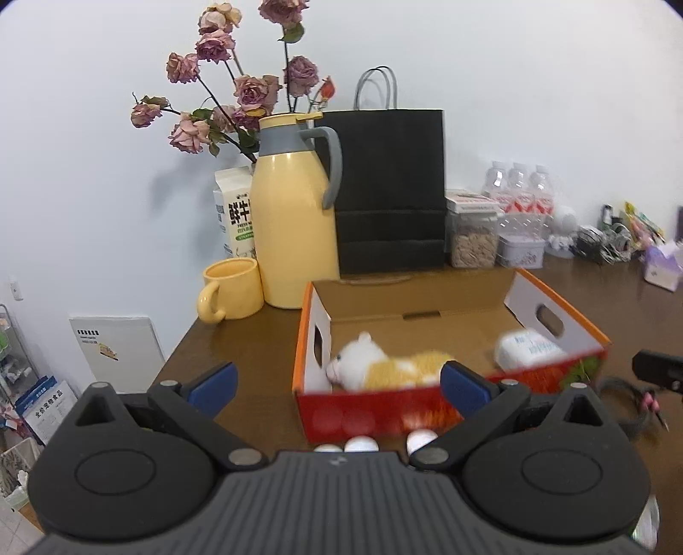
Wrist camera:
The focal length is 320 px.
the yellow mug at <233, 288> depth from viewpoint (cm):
48.9
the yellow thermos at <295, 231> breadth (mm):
133
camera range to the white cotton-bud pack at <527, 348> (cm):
30.7
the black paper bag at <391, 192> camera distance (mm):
601
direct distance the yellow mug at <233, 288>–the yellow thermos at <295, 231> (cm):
13.4
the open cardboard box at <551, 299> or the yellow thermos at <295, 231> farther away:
yellow thermos
